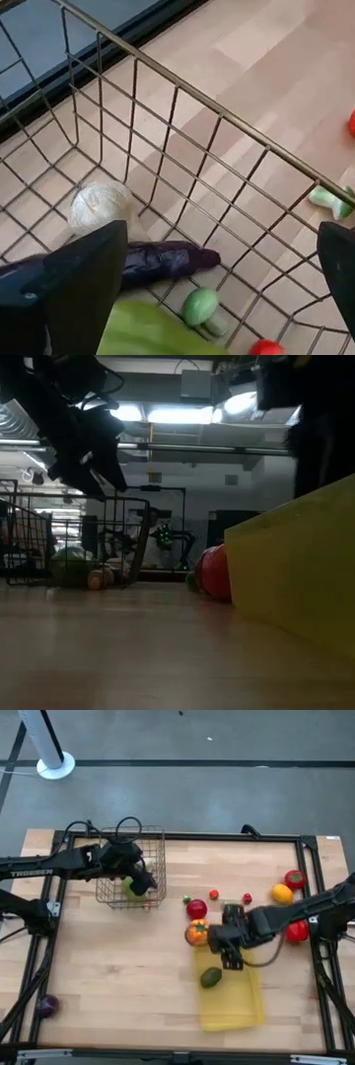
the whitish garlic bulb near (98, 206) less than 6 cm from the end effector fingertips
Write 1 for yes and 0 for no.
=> 0
